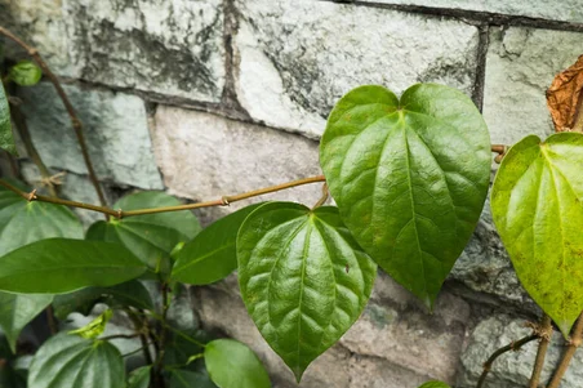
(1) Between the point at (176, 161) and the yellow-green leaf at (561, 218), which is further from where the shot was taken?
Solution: the point at (176, 161)
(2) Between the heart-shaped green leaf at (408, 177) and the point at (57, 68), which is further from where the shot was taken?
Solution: the point at (57, 68)
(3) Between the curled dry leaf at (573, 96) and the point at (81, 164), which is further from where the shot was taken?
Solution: the point at (81, 164)
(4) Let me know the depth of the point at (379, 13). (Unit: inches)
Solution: 24.1 inches
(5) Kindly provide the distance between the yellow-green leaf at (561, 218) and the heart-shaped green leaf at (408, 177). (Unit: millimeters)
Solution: 95 millimeters
